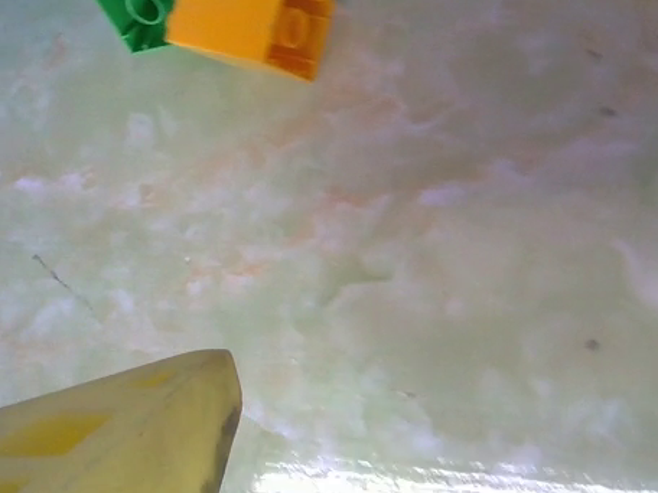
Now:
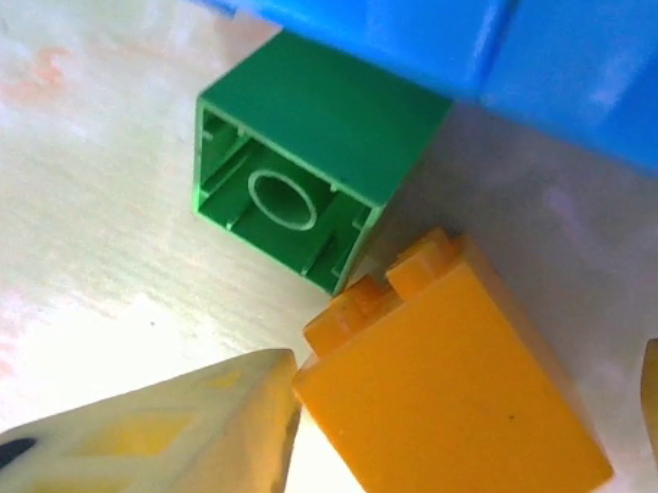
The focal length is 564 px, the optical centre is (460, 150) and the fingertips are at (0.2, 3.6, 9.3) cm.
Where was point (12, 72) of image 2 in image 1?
[46, 54]
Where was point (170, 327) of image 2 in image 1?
[148, 120]
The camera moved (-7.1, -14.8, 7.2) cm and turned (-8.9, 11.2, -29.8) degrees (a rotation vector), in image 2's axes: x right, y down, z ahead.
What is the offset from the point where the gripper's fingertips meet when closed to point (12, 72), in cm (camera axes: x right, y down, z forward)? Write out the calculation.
Match in image 1: (46, 54)
Lens distortion: small
Without the rotation = (46, 54) rotated by (8.9, -11.2, 29.8) degrees = (-29, -345)
Parallax in y = -345 - 72 = -417 px
Pixels from centre = -345 - 150 = -495 px
Depth = (focal length * move down - pixels from centre * move ahead) / parallax = (564 * (-14.8) - (-495) * 7.2) / (-417) = (-8347.2 - (-3564)) / (-417) = -4783.2 / (-417) = 11.5 cm
Right of the camera ≈ -9.3 cm
Down from the camera ≈ -1.6 cm
Offset = (right, down, depth) - fingertips = (-9.3, -1.6, 11.5) - (0.2, 3.6, 9.3) = (-9.5, -5.2, 2.2) cm
If I closed now, would that point be between the fingertips? no
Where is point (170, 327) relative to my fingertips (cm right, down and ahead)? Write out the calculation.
Match in image 1: (148, 120)
Lens distortion: small
Without the rotation = (148, 120) rotated by (8.9, -11.2, 29.8) degrees = (65, -189)
Parallax in y = -189 - 327 = -516 px
Pixels from centre = -189 - 150 = -339 px
Depth = (focal length * move down - pixels from centre * move ahead) / parallax = (564 * (-14.8) - (-339) * 7.2) / (-516) = (-8347.2 - (-2440.8)) / (-516) = -5906.4 / (-516) = 11.4 cm
Right of the camera = (x - centre x) * depth / focal length = (170 - 460) * 11.4 / 564 = -5.9 cm
Down from the camera = (y - centre y) * depth / focal length = (327 - 150) * 11.4 / 564 = 3.6 cm
Offset = (right, down, depth) - fingertips = (-5.9, 3.6, 11.4) - (0.2, 3.6, 9.3) = (-6.1, 0.0, 2.1) cm
If I closed now, would that point be between the fingertips? no
